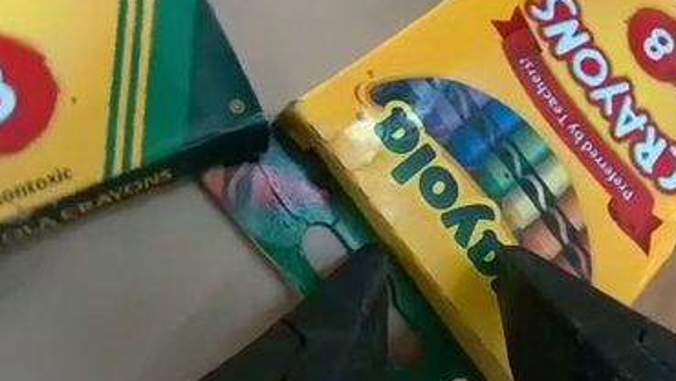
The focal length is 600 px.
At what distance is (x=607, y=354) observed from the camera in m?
0.064

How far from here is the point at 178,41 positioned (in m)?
0.094

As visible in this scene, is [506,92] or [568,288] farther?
[506,92]

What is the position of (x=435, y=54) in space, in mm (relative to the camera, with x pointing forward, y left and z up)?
(104, -17, 24)

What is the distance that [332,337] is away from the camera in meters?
0.071

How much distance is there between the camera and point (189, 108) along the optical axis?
0.300 ft

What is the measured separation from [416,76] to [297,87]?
2.4cm

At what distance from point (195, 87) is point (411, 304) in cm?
5.0

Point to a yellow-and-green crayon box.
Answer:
(530, 156)

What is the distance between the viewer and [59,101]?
0.089 metres

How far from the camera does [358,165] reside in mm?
97

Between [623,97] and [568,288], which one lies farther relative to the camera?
[623,97]

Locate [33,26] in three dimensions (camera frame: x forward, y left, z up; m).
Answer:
(0.090, 0.045, 0.024)

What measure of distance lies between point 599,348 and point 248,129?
58mm

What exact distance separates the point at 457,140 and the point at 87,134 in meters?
0.058

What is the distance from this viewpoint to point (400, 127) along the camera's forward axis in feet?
0.327

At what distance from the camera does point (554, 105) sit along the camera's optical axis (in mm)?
107
